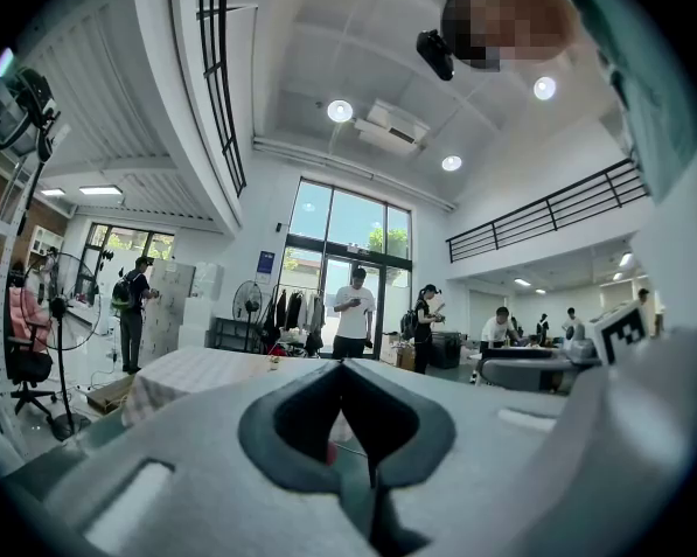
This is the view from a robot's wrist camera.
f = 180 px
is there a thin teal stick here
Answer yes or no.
no
the depth at the table near (189, 375)? Tell me briefly.
Somewhere near 0.52m.
